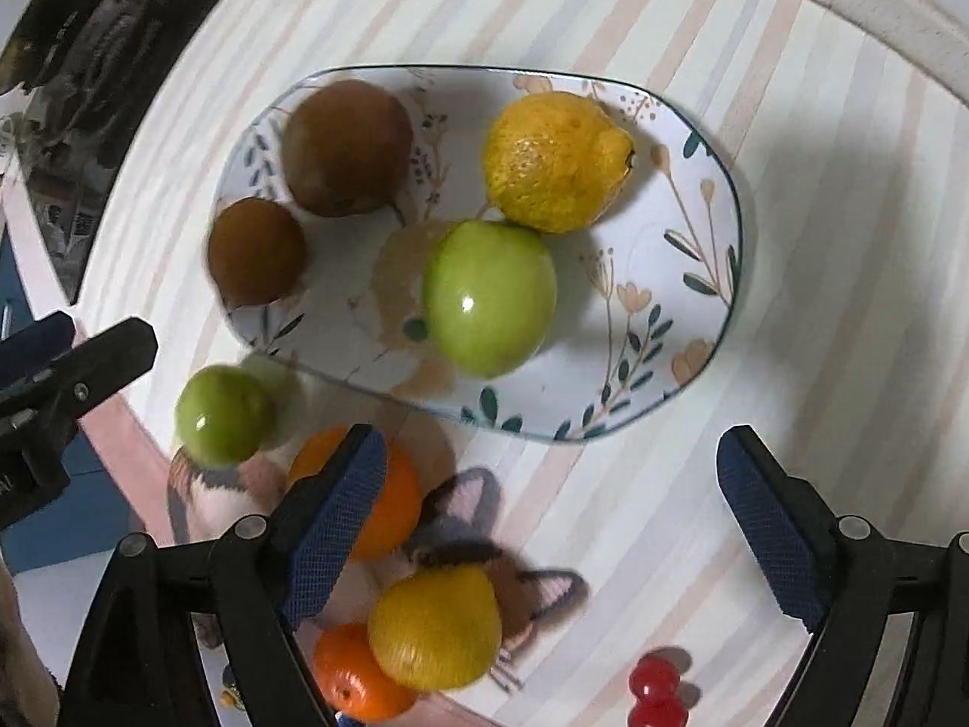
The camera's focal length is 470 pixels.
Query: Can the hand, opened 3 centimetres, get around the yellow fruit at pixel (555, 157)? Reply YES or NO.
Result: NO
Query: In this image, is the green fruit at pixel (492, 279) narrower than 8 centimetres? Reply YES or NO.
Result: YES
